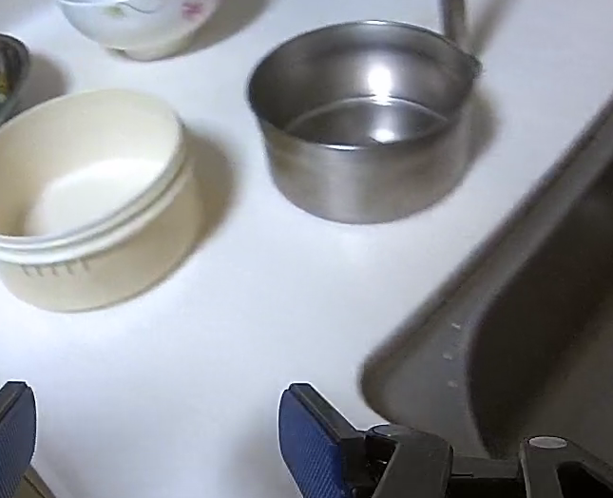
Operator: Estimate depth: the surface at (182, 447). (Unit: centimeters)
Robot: 26.8 cm
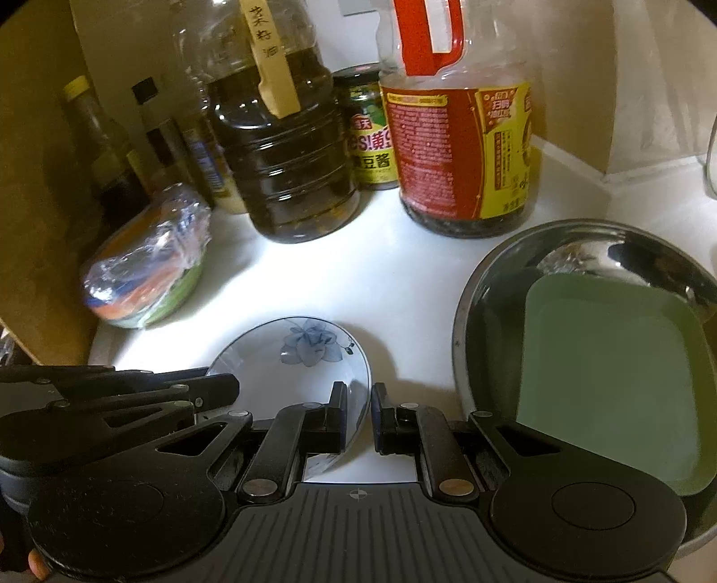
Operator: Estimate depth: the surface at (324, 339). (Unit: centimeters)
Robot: 17.8 cm
